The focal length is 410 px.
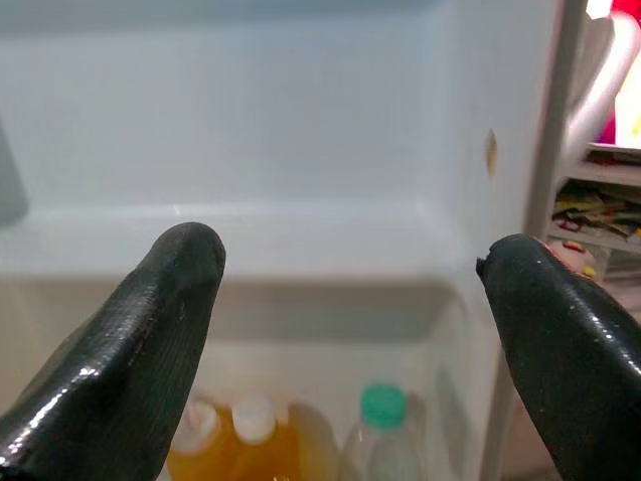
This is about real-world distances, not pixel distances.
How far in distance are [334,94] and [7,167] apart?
207 millimetres

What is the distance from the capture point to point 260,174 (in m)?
0.227

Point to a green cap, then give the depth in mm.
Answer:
(383,406), 254 mm

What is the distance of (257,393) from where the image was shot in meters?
0.294

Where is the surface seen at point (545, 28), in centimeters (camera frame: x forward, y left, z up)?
(12.4, -7.1, 6.6)

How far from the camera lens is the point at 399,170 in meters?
0.219

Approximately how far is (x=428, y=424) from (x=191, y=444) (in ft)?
0.551

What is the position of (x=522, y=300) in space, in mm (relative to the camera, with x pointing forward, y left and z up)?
(83, -42, -12)

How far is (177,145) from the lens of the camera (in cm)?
22.6

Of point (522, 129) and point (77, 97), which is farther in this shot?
point (77, 97)

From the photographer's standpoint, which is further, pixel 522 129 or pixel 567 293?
pixel 522 129

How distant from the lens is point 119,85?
0.707ft

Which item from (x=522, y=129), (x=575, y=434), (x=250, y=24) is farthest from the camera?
(x=250, y=24)

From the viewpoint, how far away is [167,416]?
0.069 metres

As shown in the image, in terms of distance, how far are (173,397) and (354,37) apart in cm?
18.2

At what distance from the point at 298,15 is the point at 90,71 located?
0.117m

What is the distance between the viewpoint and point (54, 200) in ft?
0.821

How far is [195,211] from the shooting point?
23.9 centimetres
